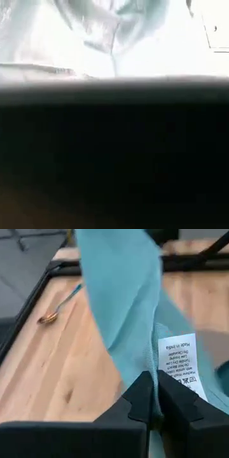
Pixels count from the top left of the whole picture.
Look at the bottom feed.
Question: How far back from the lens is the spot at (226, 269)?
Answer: 60.1 cm

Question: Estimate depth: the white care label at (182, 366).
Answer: 11.5 cm

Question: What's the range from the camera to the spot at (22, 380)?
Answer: 53.3 cm

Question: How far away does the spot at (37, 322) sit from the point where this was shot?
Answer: 62.4 cm

